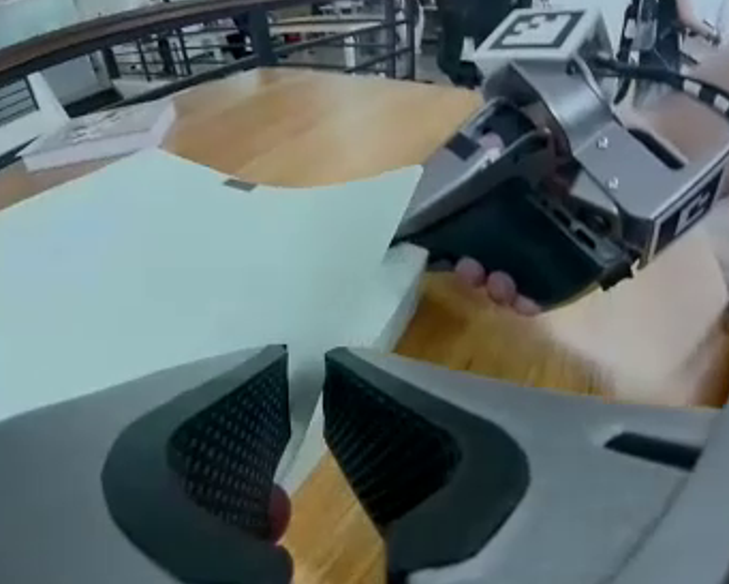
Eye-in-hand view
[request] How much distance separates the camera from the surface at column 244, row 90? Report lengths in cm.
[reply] 61.9 cm
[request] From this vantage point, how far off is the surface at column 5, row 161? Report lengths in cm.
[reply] 42.1 cm
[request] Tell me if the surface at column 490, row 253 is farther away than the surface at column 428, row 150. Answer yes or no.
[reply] no
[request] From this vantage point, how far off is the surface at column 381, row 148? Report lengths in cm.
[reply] 41.5 cm
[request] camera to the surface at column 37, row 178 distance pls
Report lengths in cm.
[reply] 34.5 cm
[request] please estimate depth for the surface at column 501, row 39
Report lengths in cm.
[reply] 15.6 cm
